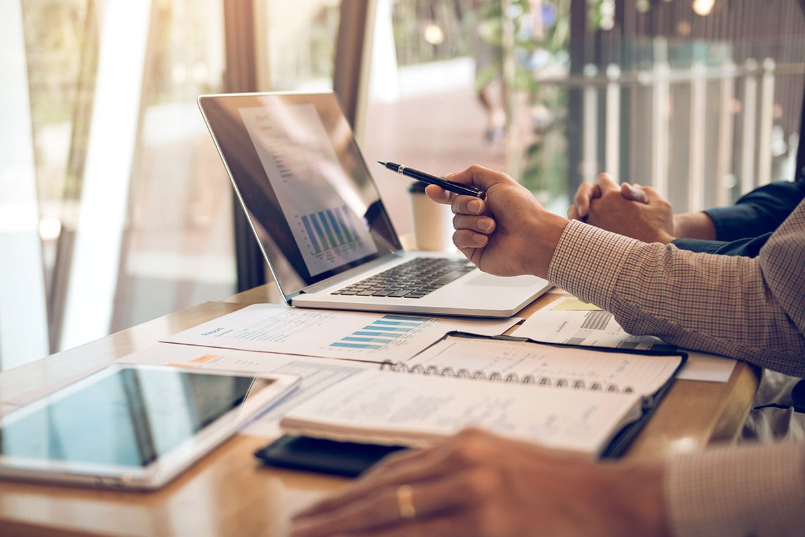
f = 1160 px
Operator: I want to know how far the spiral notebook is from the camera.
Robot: 33.8 in
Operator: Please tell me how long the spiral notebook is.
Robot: 11.5 in
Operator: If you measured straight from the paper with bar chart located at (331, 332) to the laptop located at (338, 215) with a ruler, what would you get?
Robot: 11.6 in
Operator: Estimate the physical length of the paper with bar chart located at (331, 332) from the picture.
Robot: 13.0 in
